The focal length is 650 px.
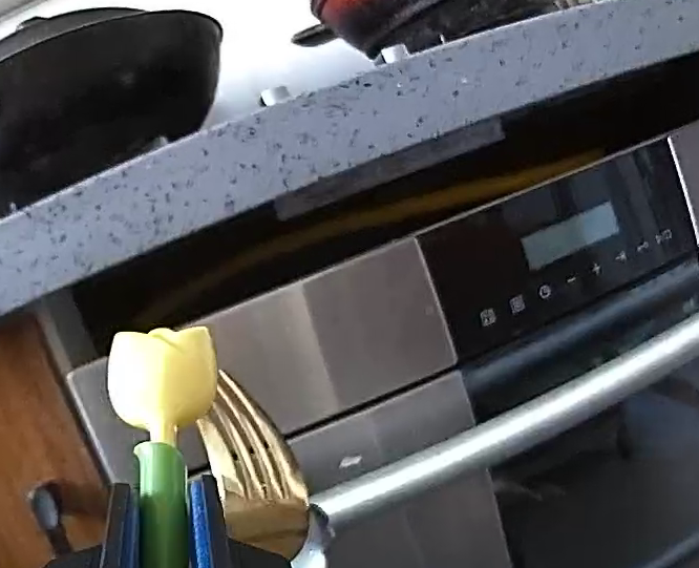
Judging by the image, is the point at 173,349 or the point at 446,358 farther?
the point at 446,358

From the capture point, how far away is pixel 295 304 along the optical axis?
13.00 inches

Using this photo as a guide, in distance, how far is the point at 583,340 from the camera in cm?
36.6

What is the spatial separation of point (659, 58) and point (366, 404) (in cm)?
27.1

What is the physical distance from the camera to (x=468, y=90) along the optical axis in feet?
1.03

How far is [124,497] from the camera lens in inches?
4.14

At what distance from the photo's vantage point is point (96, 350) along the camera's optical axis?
0.33 meters

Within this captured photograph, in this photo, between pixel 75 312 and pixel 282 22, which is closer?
pixel 75 312

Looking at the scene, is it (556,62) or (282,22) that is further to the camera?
(282,22)

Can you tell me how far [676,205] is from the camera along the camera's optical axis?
1.243ft

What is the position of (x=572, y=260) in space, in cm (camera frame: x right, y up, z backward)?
(13.2, 1.5, -36.3)

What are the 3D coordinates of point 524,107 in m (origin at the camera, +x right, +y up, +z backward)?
(0.096, 0.093, -0.328)

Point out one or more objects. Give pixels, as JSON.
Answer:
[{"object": "oven", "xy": [618, 407]}]

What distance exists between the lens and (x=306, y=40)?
75.0 centimetres

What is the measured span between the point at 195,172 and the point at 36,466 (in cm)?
17.8

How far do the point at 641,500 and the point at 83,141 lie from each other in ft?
1.69

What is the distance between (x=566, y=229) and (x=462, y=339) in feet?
0.30

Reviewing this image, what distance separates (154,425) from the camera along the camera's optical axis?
0.428 ft
